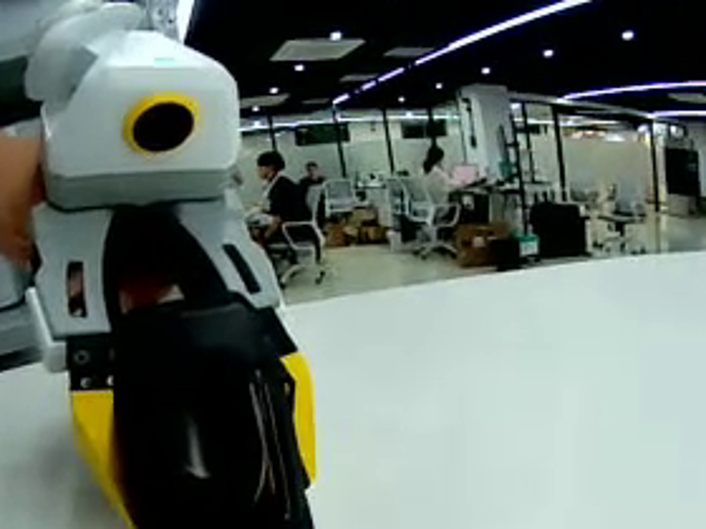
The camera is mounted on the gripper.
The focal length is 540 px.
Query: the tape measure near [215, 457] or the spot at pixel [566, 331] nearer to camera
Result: In this photo, of the tape measure near [215, 457] and the spot at pixel [566, 331], the one closer to the camera is the tape measure near [215, 457].
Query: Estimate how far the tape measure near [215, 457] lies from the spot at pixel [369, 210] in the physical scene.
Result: From the spot at pixel [369, 210] to the tape measure near [215, 457] it is 5706 millimeters.
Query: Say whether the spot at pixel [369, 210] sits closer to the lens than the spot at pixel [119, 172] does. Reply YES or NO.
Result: NO
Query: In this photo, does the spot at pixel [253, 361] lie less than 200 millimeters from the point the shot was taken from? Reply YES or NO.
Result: YES
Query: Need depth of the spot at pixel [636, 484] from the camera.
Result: From the viewpoint of this photo, the spot at pixel [636, 484] is 175 millimeters away.
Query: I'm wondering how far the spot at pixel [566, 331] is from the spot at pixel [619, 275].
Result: The estimated distance from the spot at pixel [566, 331] to the spot at pixel [619, 275] is 252 millimeters.
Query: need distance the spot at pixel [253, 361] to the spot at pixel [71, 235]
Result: The spot at pixel [71, 235] lies at a distance from the spot at pixel [253, 361] of about 111 millimeters.
